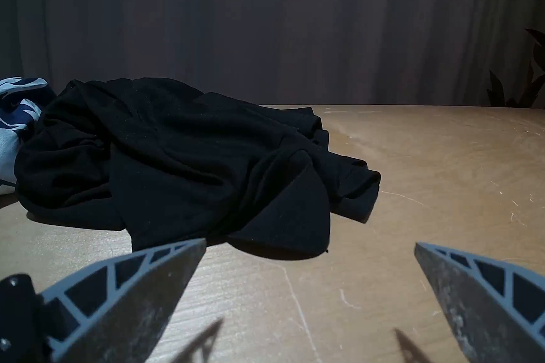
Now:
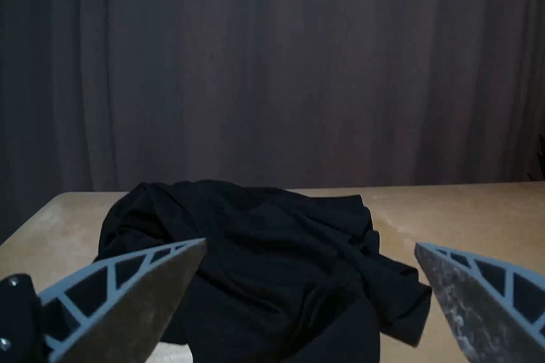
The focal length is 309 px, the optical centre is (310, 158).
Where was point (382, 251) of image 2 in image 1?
[332, 149]
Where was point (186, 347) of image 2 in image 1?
[124, 231]
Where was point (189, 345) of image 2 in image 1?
[127, 228]
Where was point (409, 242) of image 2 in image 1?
[360, 146]
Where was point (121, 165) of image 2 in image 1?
hidden
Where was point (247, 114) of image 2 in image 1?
[195, 43]
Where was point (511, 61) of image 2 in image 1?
out of view
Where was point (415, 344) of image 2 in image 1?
[364, 221]
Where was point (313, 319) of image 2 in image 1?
[259, 190]
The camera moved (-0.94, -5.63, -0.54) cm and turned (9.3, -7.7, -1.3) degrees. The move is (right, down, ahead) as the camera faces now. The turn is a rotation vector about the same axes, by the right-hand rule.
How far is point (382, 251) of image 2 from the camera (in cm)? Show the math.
Match in image 1: (332, 149)
Lens distortion: small
With the camera's turn undone = (332, 149) rotated by (-9.3, 7.7, 1.3) degrees = (374, 201)
Disparity in y = 201 - 251 = -50 px
Pixels from centre = 201 - 158 = 43 px
Depth = (focal length * move down - pixels from centre * move ahead) / disparity = (309 * (-5.63) - 43 * (-0.54)) / (-50) = (-1739.67 - (-23.22)) / (-50) = -1716.45 / (-50) = 34.3 cm
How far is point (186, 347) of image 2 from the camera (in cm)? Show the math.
Match in image 1: (124, 231)
Lens distortion: too large to triangulate
Depth by eye ~ 20.4 cm
